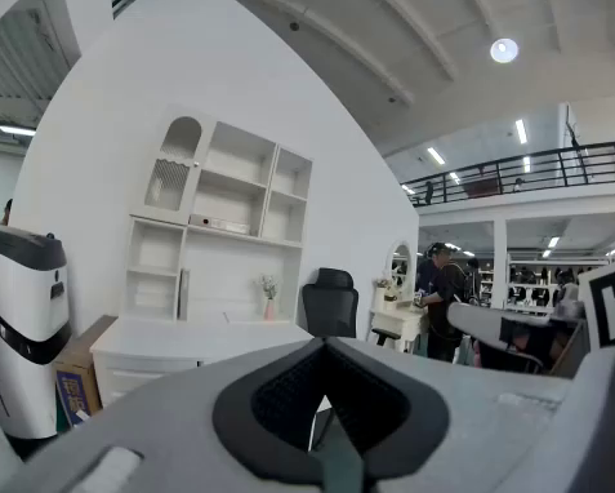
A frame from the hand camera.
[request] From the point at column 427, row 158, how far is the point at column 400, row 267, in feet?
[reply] 14.9 ft.
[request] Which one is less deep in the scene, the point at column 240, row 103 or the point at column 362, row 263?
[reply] The point at column 240, row 103.
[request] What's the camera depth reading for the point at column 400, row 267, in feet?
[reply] 8.2 ft.
